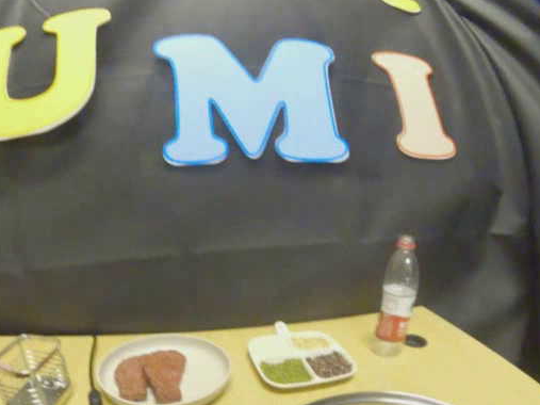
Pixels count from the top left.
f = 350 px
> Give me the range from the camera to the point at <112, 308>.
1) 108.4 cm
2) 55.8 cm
2)
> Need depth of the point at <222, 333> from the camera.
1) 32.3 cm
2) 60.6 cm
2)
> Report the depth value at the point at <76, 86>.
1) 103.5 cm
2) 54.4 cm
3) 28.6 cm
2)
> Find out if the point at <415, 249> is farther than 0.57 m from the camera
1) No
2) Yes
2)
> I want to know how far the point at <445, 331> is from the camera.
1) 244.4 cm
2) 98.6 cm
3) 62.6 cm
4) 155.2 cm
3)
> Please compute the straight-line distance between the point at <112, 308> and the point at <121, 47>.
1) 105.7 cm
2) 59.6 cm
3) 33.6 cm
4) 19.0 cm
2)
